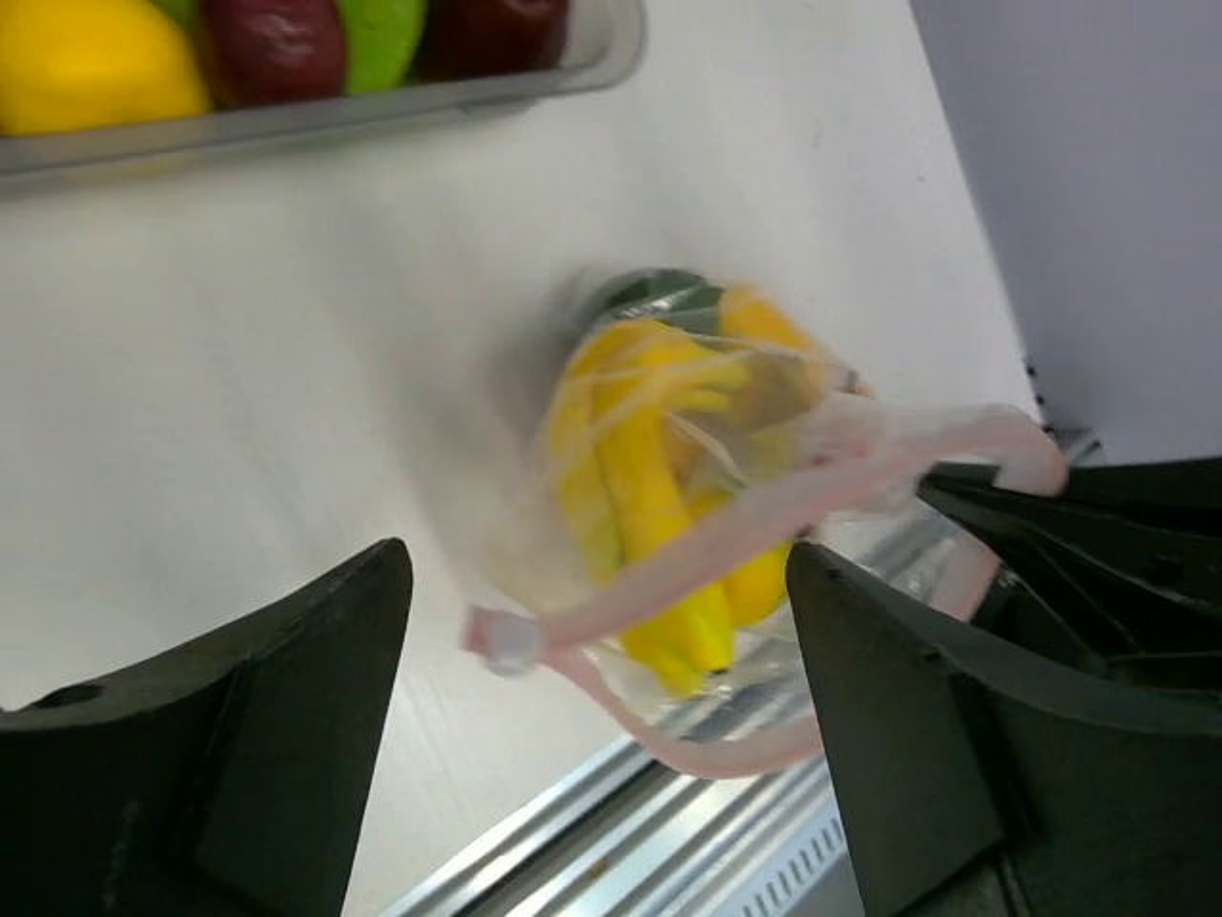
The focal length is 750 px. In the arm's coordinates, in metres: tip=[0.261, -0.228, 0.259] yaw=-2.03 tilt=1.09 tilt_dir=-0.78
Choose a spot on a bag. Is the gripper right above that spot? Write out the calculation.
Bag: at (711, 438)
Going straight down, the gripper lands at: (348, 562)
Gap right in the image ≈ 0.100 m
Gap up in the image ≈ 0.047 m
Image right, in the arm's axes = (cos(yaw), sin(yaw)) = (cos(-2.03), sin(-2.03)) = (-0.443, -0.896)
Image up, in the arm's axes = (-sin(yaw), cos(yaw)) = (0.896, -0.443)
Move = gap right × image right + gap up × image up = 0.100 × (-0.443, -0.896) + 0.047 × (0.896, -0.443) = (-0.002, -0.110) m
New position = tip + move = (0.261, -0.228) + (-0.002, -0.110) = (0.259, -0.338) m
Distance to move = √((-0.002)² + (-0.110)²) = 0.110 m
Lined up (within 0.02 m)? 0.110 ≥ 0.02, so no
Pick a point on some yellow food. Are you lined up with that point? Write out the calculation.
Yellow food: at (86, 65)
Going straight down, the gripper lands at: (348, 562)
Gap right in the image ≈ -0.115 m
Gap up in the image ≈ 0.175 m
Image right, in the arm's axes = (cos(yaw), sin(yaw)) = (cos(-2.03), sin(-2.03)) = (-0.443, -0.896)
Image up, in the arm's axes = (-sin(yaw), cos(yaw)) = (0.896, -0.443)
Move = gap right × image right + gap up × image up = -0.115 × (-0.443, -0.896) + 0.175 × (0.896, -0.443) = (0.208, 0.026) m
New position = tip + move = (0.261, -0.228) + (0.208, 0.026) = (0.469, -0.202) m
Distance to move = √(0.208² + 0.026²) = 0.210 m
Lined up (within 0.02 m)? 0.210 ≥ 0.02, so no
